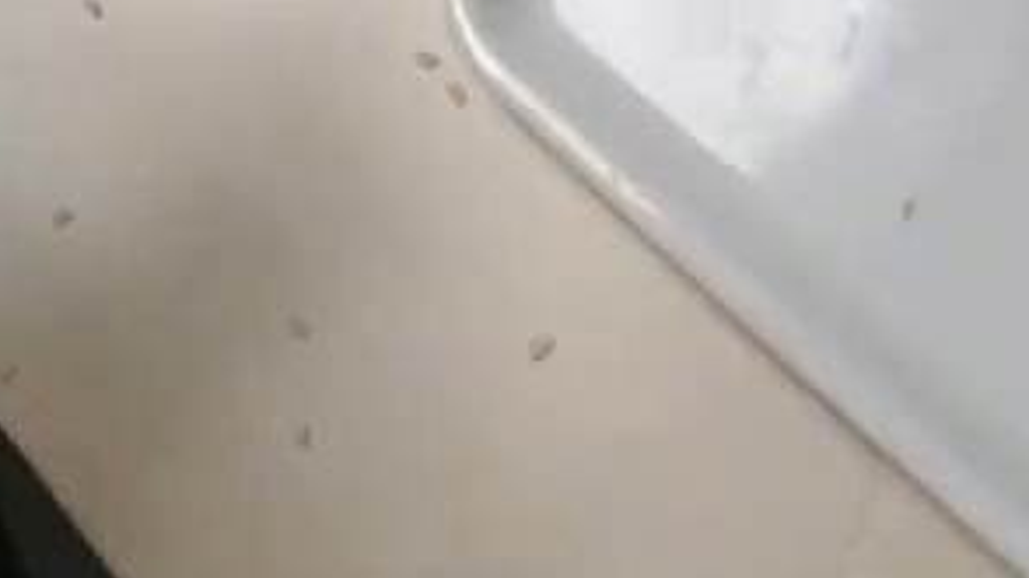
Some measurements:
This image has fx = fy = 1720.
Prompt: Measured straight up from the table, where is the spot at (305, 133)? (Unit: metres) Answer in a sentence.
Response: It's 0.000 m up.

